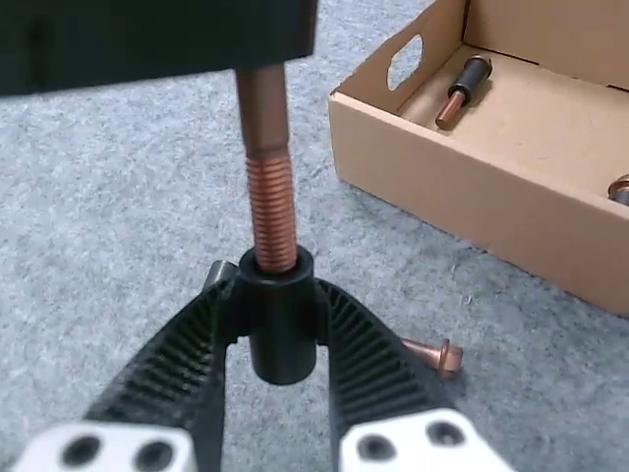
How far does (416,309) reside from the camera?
237 mm

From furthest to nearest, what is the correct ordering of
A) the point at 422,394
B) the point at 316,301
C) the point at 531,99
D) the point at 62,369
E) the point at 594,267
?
the point at 531,99, the point at 62,369, the point at 594,267, the point at 316,301, the point at 422,394

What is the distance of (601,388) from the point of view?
202mm

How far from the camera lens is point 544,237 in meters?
0.212

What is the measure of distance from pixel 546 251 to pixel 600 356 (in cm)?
5.4

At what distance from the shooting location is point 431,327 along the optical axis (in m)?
0.230

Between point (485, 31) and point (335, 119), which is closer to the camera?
point (335, 119)

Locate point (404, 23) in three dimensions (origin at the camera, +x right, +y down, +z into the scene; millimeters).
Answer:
(86, -186, 401)

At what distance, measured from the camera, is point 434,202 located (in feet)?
0.804

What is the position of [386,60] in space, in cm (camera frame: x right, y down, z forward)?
(4.9, -10.7, 28.1)

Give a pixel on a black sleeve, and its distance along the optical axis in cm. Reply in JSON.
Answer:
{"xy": [282, 344], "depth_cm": 12.4}

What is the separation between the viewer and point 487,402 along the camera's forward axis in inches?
8.11

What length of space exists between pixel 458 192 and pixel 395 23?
24.3cm

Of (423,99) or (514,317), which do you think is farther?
(423,99)

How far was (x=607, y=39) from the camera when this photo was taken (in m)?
0.294

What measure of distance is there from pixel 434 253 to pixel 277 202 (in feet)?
0.552

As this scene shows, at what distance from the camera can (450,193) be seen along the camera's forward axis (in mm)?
232

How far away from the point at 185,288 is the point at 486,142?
217 mm
